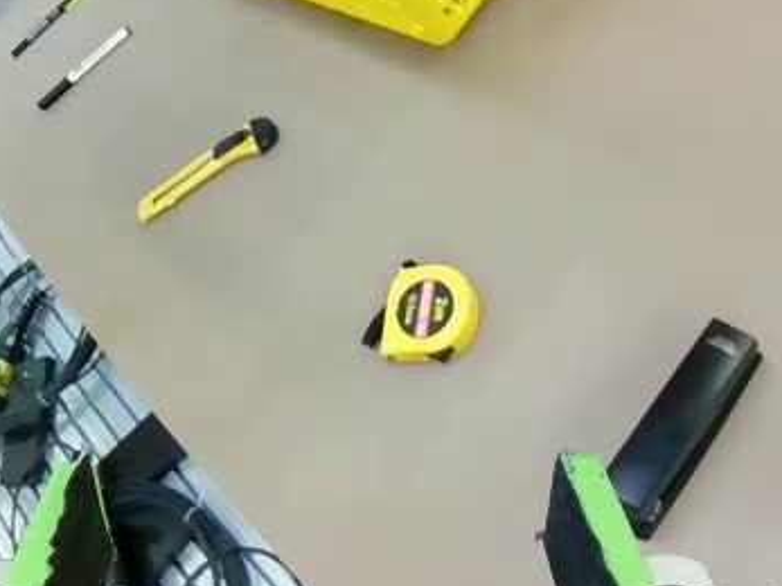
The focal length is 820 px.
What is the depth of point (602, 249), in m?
0.48
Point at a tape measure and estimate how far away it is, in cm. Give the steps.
Pixel: (429, 323)
Endpoints: (405, 359), (455, 270)
Apparent size = sqrt((455 - 405)**2 + (359 - 270)**2) = 102 px
Actual size ~ 6.3 cm
Depth = focal length * actual size / apparent size = 820 * 6.3 / 102 = 50.6 cm
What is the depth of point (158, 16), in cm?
85.4
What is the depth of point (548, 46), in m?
0.57
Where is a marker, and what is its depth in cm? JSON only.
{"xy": [48, 21], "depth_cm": 98.8}
